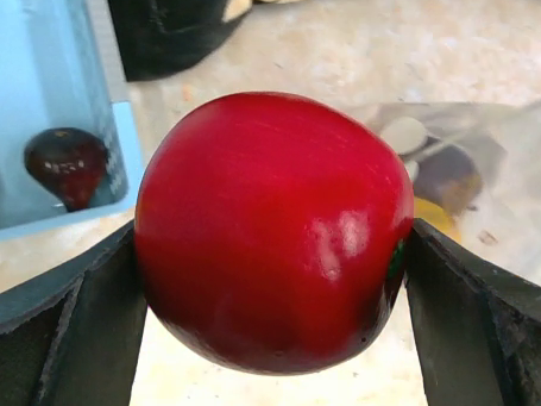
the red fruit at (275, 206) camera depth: 10.2 cm
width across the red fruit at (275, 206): 6.3 cm
